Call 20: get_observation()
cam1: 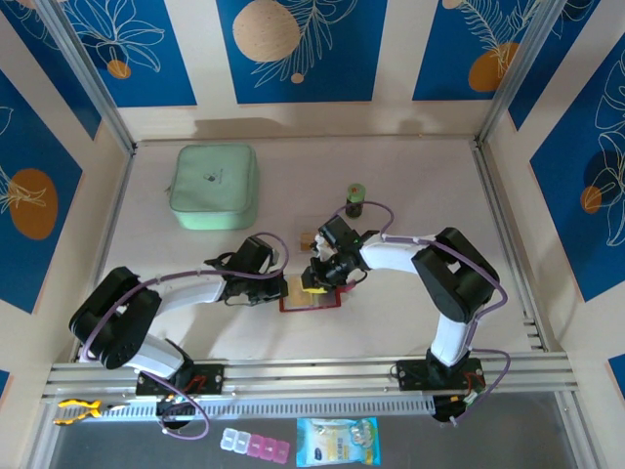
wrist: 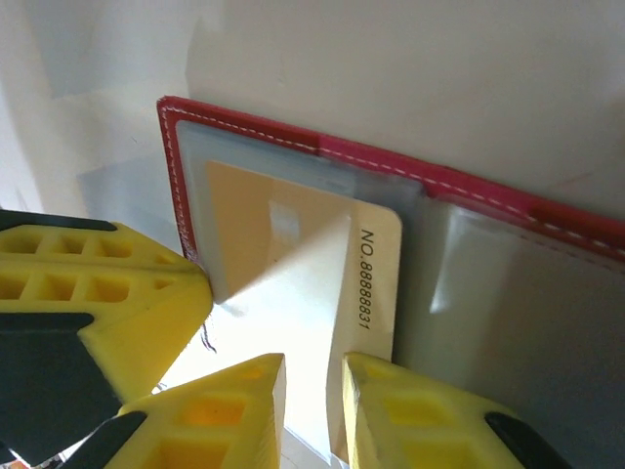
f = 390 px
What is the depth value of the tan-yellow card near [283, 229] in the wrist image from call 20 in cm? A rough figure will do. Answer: 9
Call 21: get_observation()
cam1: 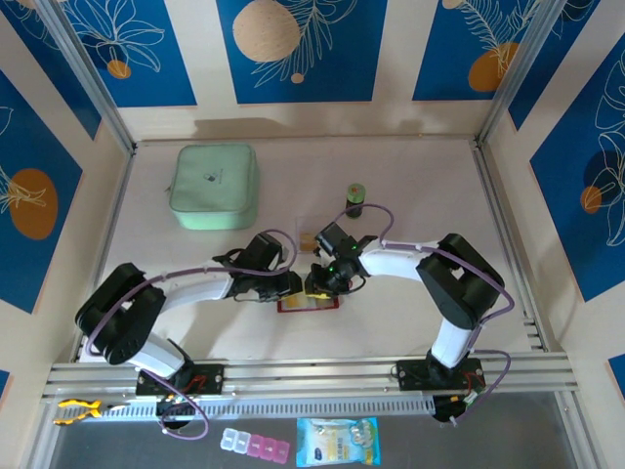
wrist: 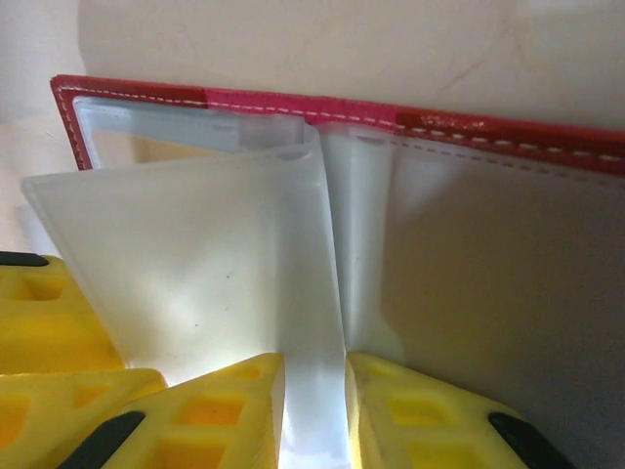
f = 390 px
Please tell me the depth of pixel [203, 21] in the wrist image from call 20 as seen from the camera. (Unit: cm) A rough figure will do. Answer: 9
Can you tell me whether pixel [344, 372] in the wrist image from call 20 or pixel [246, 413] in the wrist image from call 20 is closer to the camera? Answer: pixel [246, 413] in the wrist image from call 20
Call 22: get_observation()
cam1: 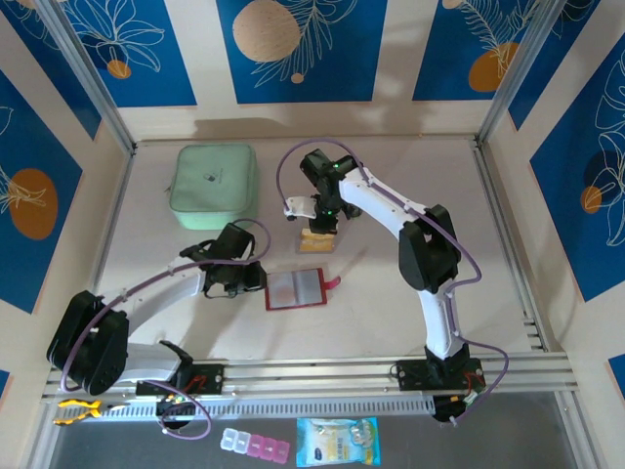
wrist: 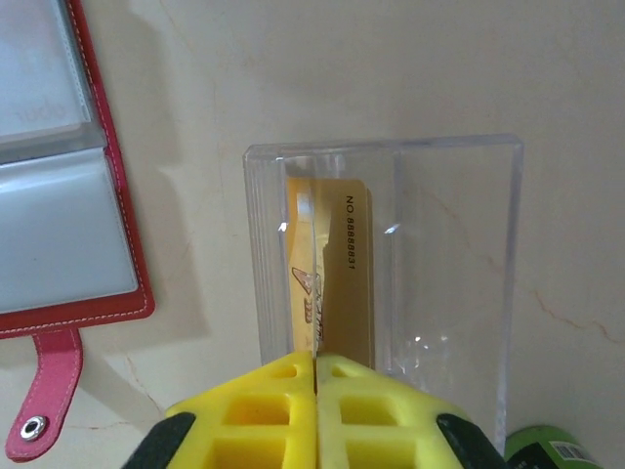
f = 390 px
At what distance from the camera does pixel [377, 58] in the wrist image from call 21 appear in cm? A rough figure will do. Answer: 6
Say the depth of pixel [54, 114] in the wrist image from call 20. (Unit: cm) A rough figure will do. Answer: 19
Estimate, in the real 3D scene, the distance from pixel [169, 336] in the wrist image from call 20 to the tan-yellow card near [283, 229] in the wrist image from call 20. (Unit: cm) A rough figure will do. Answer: 5
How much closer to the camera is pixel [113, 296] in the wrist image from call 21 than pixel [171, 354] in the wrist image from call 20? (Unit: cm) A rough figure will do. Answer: 3
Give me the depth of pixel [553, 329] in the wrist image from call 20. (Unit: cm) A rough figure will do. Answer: 6
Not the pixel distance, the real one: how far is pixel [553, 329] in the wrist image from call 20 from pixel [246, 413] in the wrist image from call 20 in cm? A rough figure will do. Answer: 5
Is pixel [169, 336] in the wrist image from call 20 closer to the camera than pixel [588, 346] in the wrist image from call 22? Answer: yes
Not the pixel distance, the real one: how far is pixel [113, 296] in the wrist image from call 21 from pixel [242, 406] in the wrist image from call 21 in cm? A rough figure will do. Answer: 4
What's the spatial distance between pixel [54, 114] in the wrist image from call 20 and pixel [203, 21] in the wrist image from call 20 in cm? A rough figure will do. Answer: 15
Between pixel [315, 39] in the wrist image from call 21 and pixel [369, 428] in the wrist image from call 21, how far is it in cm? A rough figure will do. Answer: 6
